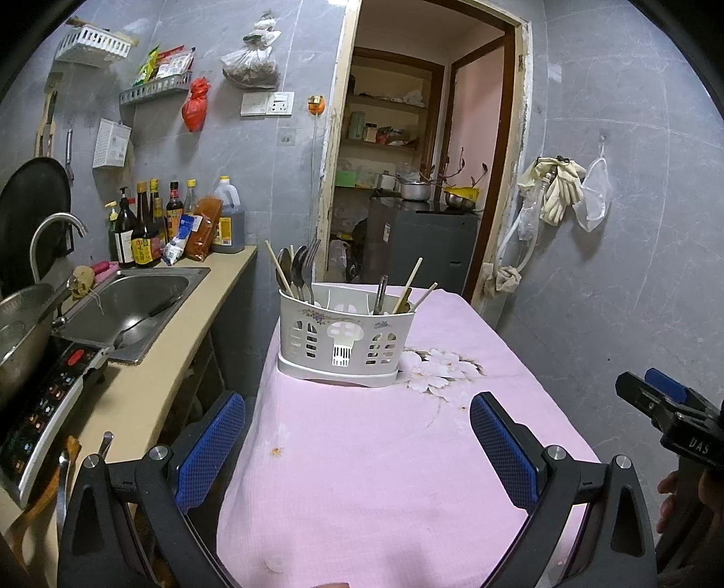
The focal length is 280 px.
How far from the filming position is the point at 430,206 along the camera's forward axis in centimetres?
142.3

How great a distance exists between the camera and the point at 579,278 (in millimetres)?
724

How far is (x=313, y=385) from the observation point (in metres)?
0.401

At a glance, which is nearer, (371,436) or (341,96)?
(371,436)

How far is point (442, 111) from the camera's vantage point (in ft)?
5.452

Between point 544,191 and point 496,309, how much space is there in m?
0.591

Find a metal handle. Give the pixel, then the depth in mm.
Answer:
(380, 295), 404 mm

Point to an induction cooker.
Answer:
(40, 420)

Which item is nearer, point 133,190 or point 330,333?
point 330,333

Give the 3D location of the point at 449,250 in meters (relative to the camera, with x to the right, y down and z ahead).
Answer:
(0.500, -0.351, 1.434)

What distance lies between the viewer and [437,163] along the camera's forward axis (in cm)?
187.7

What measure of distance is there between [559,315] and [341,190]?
1.724m

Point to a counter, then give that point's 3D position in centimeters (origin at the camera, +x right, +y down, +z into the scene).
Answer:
(149,388), at (-31.0, 10.8, 31.8)

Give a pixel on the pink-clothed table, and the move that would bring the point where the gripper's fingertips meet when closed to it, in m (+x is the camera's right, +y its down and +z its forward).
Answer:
[384,475], offset (0.031, 0.148, 0.149)

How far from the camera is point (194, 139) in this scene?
68.4cm

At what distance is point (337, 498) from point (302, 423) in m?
0.115

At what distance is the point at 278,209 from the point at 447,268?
0.994m

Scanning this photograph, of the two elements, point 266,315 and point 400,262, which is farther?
point 400,262

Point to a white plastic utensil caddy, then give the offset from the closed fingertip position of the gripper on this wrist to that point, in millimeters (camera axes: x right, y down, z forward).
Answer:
(345, 343), offset (-17, 3, 240)

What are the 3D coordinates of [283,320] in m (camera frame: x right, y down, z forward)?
(-0.100, 0.006, 0.370)

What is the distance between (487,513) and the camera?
231mm

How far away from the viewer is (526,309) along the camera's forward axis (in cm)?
101.1

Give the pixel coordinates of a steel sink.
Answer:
[126, 307]
